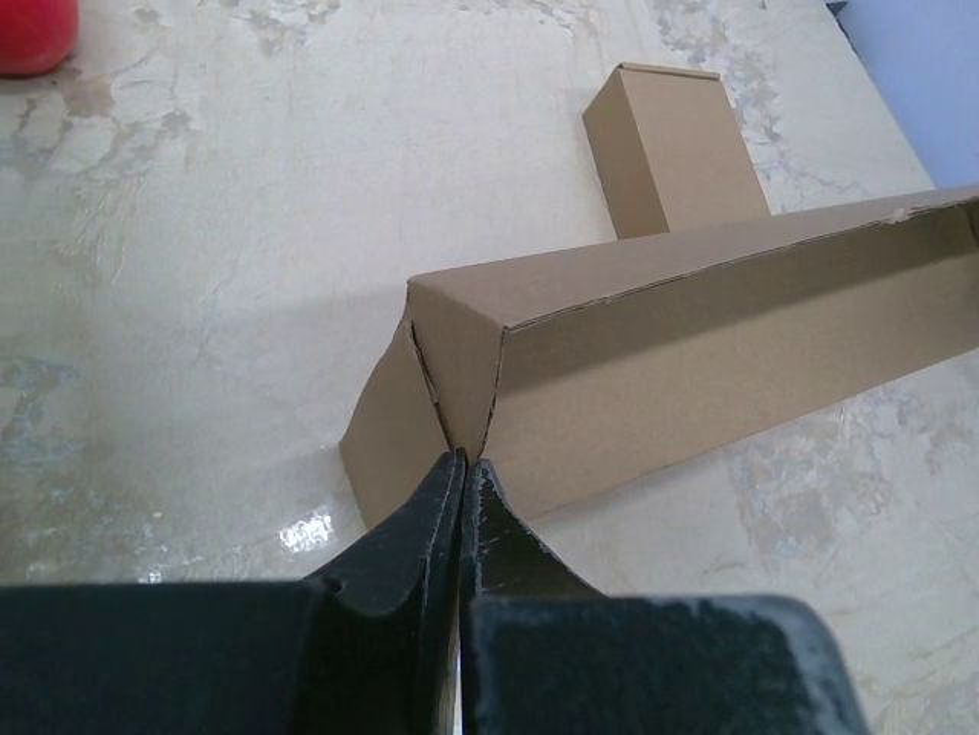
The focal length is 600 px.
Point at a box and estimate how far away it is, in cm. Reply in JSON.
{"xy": [675, 167], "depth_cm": 40.1}
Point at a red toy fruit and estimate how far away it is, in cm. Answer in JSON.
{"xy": [28, 57], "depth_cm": 31.2}
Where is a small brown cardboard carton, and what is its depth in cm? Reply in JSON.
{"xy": [592, 366], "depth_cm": 20.6}
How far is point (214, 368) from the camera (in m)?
0.313
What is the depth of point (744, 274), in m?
0.238
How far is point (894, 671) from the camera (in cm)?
38.6
